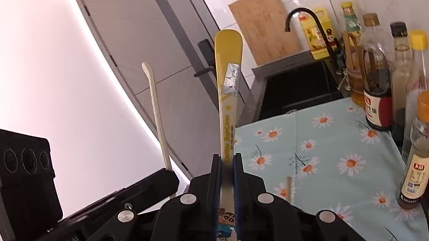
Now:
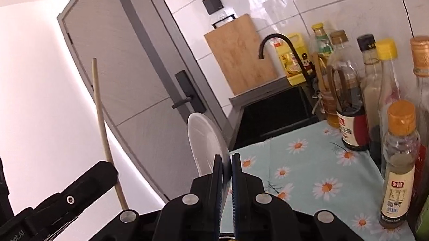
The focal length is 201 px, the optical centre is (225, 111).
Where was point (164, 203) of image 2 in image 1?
[181, 171]
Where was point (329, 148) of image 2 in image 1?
[353, 125]
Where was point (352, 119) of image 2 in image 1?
[378, 100]
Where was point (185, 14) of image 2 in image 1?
out of view
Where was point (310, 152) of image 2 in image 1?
[335, 127]
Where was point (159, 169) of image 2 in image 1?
[178, 137]
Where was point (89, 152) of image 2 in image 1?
[107, 122]
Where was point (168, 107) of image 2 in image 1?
[190, 76]
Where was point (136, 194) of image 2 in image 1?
[154, 163]
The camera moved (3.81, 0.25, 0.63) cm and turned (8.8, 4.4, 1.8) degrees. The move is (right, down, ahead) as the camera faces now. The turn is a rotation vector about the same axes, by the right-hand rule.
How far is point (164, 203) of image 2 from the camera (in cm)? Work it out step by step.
Same point in image 1: (181, 171)
Lens distortion: too large to triangulate
Depth by eye ≈ 166.4 cm
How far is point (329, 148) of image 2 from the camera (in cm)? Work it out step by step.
Same point in image 1: (353, 125)
Lens distortion: too large to triangulate
Depth by eye ≈ 44.1 cm
